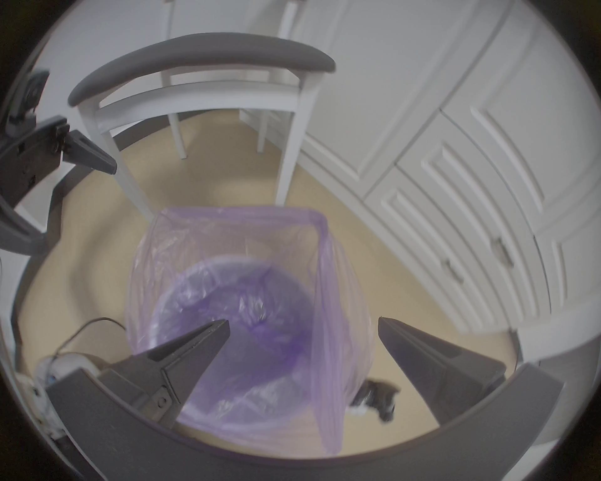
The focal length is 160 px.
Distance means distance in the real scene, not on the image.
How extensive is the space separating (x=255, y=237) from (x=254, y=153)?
0.403 metres

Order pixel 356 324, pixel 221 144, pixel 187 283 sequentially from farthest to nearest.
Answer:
1. pixel 221 144
2. pixel 356 324
3. pixel 187 283

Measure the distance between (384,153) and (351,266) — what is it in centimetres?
35.8

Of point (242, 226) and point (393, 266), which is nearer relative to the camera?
point (242, 226)

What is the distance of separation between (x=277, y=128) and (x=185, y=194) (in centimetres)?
45.2

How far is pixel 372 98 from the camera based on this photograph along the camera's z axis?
12.29 inches

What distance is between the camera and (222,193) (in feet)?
1.696

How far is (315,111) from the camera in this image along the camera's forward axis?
1.455ft

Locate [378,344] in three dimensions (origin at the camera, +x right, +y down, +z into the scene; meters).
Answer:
(0.243, 0.320, 0.423)

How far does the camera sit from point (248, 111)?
64.3cm

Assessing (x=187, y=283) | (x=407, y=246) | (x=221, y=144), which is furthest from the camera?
(x=221, y=144)

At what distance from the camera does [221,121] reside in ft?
2.300

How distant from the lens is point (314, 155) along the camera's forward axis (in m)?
0.565

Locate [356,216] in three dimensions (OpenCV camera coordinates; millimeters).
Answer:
(223, -96, 617)

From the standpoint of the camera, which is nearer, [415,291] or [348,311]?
[348,311]

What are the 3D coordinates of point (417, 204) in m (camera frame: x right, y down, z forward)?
(0.344, -0.106, 0.406)

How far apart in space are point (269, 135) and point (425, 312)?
101.3 centimetres

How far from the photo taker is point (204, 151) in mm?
581

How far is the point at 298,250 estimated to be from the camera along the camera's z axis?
498mm

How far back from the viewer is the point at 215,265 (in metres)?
0.188

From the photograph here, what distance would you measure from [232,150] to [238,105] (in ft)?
1.753

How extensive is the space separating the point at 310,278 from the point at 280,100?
421mm

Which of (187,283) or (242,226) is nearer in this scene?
(187,283)
